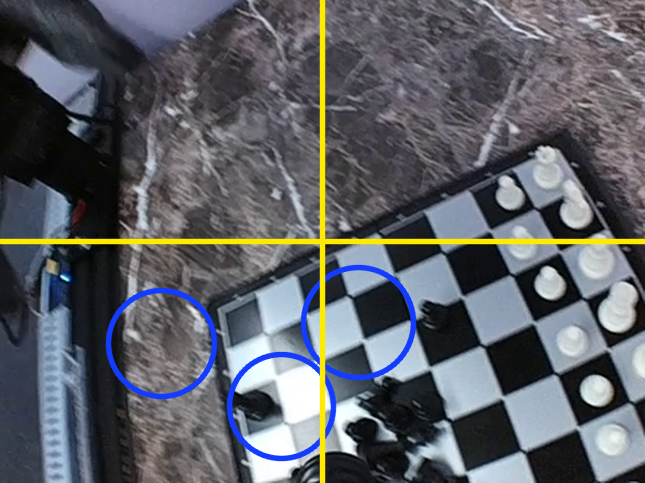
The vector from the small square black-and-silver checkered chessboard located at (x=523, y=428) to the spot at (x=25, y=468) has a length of 45.5 cm.
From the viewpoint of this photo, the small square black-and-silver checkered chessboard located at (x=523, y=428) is 23.6 cm away.
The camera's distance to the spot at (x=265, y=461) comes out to 29.1 cm.
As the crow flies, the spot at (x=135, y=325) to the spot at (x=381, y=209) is 23.3 cm.
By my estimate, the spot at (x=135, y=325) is 41.2 cm from the camera.
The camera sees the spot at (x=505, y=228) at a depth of 28.7 cm.
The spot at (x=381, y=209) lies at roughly 35.1 cm from the camera.
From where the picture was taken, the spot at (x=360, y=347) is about 29.6 cm away.
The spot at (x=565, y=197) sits 27.7 cm from the camera.
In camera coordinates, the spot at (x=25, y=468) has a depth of 40.4 cm.
